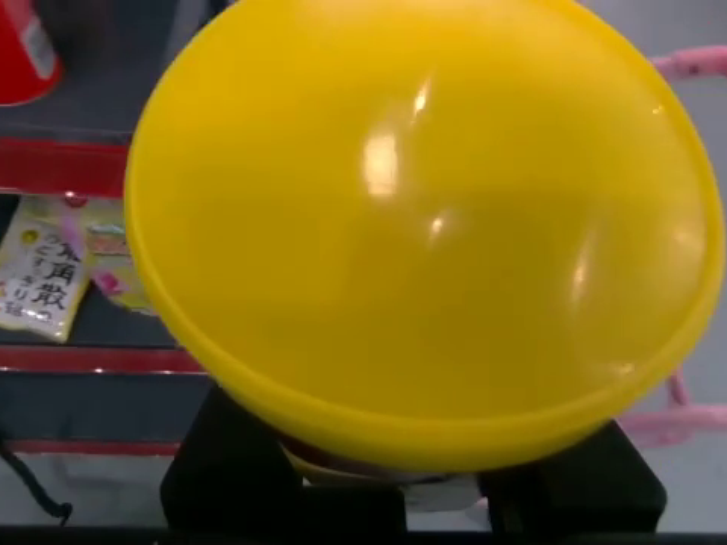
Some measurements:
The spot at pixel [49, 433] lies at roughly 960 millimetres from the camera.
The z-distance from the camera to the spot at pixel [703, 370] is 1413 millimetres.
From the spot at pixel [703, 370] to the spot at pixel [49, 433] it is 1631 millimetres.
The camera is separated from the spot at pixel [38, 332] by 659 millimetres.
